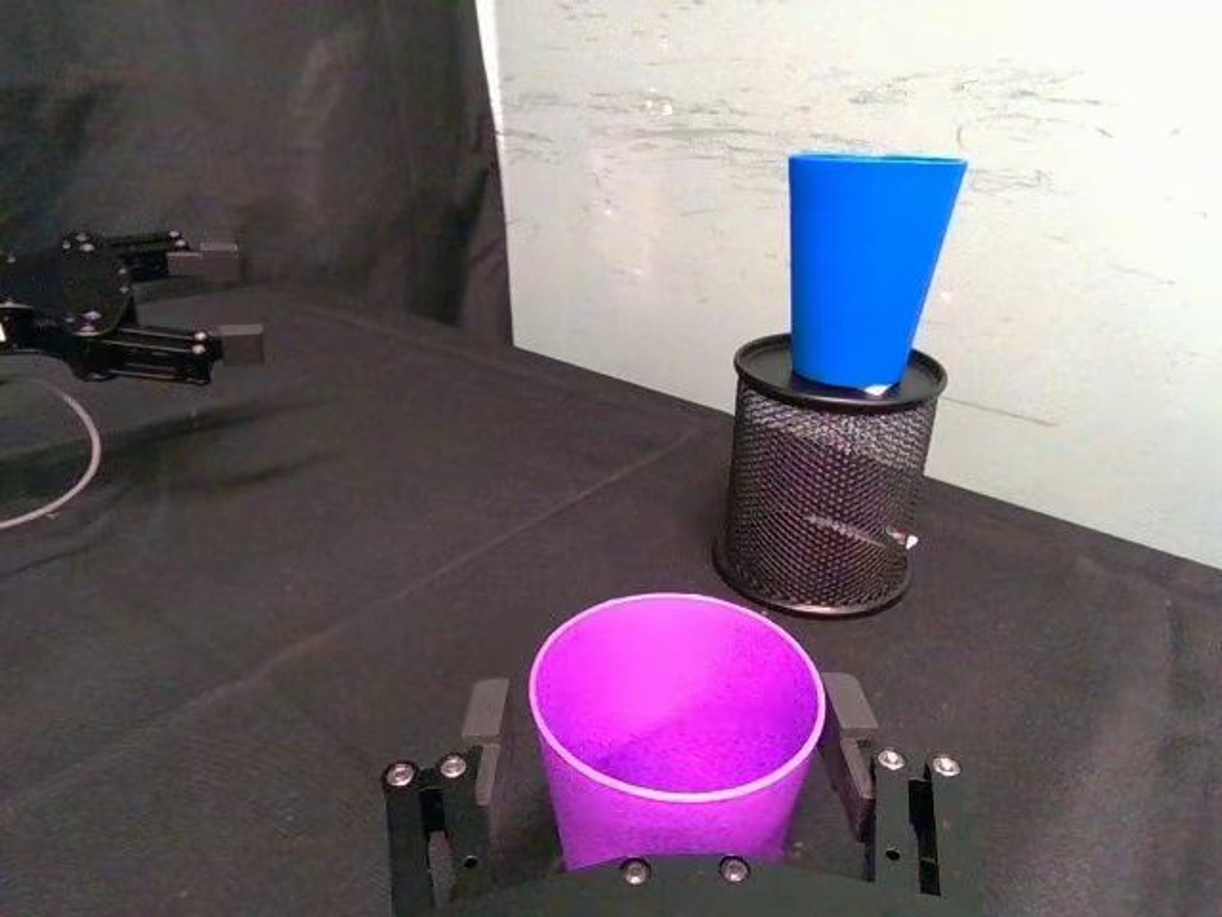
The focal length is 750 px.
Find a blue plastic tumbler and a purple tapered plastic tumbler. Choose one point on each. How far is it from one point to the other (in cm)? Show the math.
Blue plastic tumbler: at (873, 266), depth ~ 26.3 cm
Purple tapered plastic tumbler: at (678, 763), depth ~ 20.7 cm
Difference in the image plane ~ 16.9 cm
Depth difference = 26.3 - 20.7 = 5.6 cm
Straight-line distance = sqrt(difference in the image plane**2 + depth difference**2) = sqrt(16.9**2 + 5.6**2) = 17.8 cm
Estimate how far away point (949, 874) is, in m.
0.12
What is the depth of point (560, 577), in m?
0.34
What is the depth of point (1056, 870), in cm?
21.2
